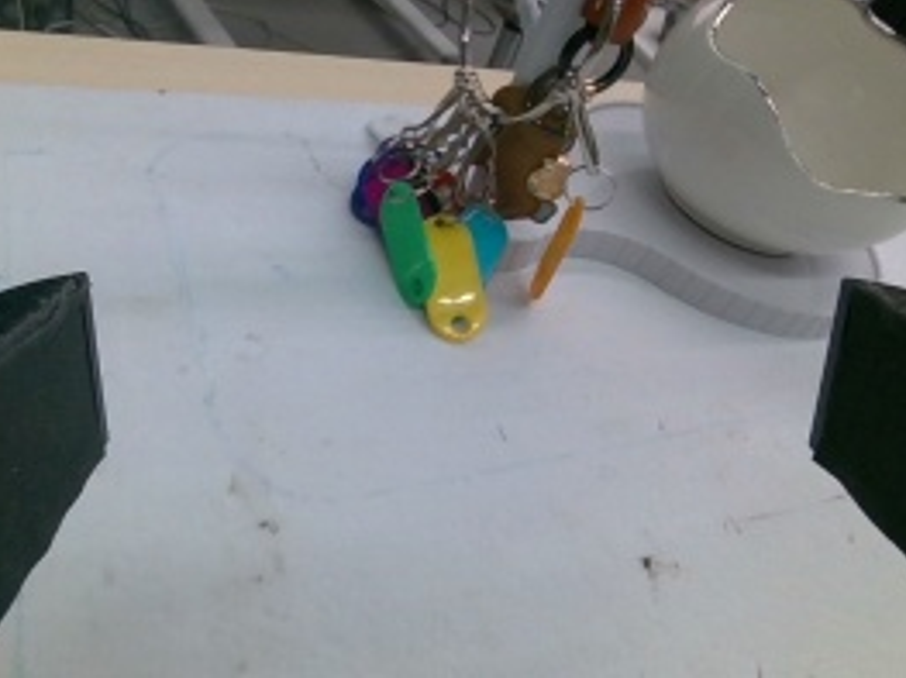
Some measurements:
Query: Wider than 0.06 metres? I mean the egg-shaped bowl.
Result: Yes.
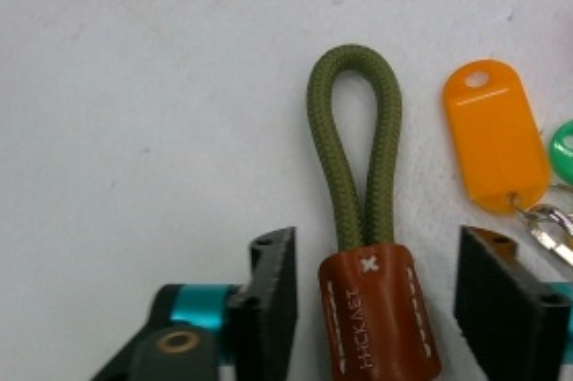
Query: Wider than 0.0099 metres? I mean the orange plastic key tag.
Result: Yes.
